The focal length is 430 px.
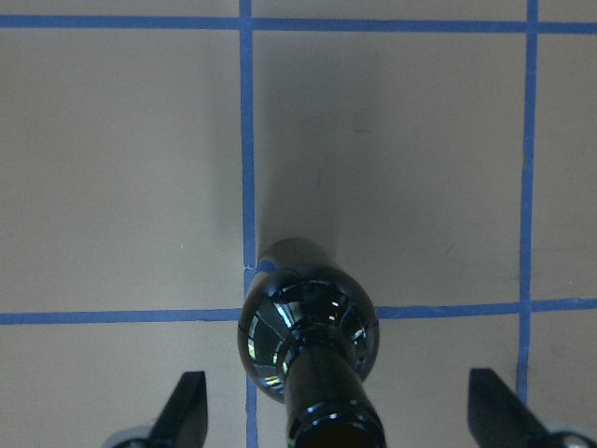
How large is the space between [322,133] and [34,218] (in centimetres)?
24.5

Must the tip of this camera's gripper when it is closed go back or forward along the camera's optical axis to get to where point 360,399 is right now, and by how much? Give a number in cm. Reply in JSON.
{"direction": "back", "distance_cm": 3.0}

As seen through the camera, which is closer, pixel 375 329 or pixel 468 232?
pixel 375 329

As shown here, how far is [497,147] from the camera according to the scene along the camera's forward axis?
37.0 centimetres

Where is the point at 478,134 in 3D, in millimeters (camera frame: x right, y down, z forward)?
(150, -75, 368)

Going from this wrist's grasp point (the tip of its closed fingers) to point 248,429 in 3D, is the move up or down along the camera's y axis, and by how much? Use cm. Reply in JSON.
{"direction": "down", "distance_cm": 12.2}

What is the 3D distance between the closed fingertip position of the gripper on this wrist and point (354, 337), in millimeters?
45

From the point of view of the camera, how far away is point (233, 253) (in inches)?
14.28

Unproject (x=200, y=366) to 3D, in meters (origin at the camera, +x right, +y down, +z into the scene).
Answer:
(-0.088, 0.122, 0.369)

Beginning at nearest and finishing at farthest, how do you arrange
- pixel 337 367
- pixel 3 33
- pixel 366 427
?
pixel 366 427 → pixel 337 367 → pixel 3 33

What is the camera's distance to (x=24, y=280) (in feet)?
1.157

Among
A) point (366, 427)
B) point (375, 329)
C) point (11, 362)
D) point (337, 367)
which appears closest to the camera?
point (366, 427)

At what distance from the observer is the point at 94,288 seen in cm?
35.7

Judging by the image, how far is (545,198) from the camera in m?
0.377

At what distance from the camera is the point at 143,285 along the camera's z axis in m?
0.360

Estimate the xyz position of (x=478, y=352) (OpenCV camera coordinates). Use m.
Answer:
(0.156, 0.115, 0.384)

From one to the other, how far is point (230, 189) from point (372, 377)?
0.672 ft

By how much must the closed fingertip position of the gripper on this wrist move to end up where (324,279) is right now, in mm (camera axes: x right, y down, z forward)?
(-1, -31, 53)

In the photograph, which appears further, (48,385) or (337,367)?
(48,385)

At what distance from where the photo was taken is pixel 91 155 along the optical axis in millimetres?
348

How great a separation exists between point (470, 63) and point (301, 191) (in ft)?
0.584

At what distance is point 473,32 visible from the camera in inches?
14.16

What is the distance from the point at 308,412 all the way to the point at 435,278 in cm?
27.5

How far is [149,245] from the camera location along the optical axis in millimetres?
358

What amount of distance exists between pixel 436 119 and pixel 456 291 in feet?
0.490

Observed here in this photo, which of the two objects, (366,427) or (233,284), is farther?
(233,284)

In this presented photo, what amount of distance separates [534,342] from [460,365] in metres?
0.071
